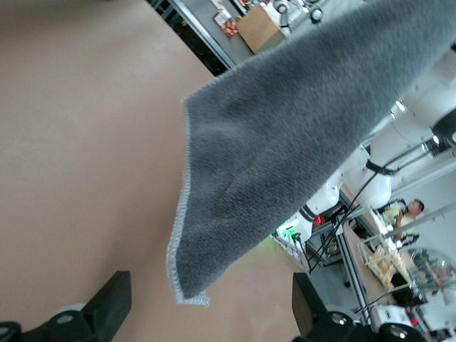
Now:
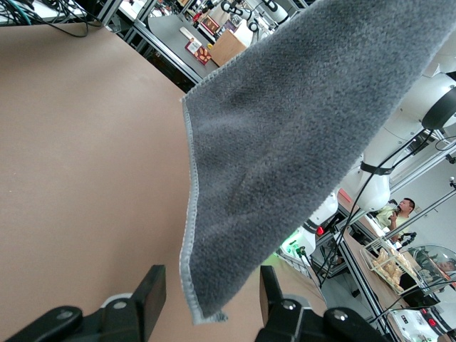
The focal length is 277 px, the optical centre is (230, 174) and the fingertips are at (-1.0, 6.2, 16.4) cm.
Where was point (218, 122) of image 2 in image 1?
[213, 128]
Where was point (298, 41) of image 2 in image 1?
[291, 64]
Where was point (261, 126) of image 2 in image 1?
[250, 137]
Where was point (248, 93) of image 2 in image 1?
[242, 105]
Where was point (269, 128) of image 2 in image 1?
[257, 141]
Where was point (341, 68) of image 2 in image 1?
[322, 98]
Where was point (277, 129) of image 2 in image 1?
[263, 143]
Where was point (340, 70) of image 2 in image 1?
[321, 100]
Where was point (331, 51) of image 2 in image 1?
[318, 78]
